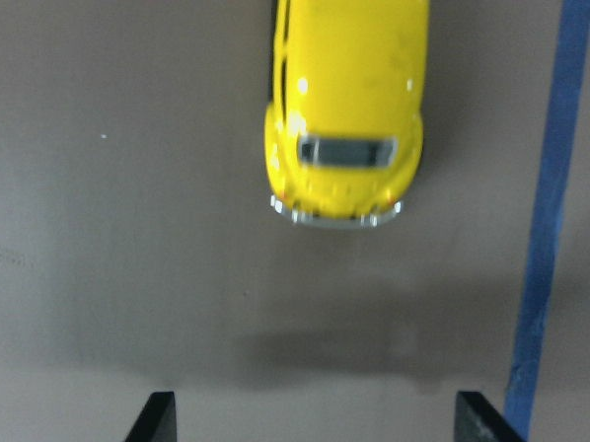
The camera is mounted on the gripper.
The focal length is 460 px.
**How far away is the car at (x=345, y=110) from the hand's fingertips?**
around 10.1 cm

